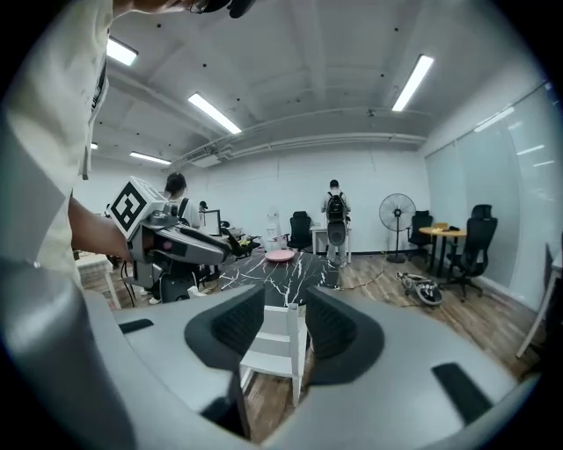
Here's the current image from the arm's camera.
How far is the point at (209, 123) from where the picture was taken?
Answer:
245 cm
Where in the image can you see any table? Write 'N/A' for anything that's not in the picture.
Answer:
(273, 272)
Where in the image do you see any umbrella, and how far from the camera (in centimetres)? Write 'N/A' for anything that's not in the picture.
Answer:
N/A
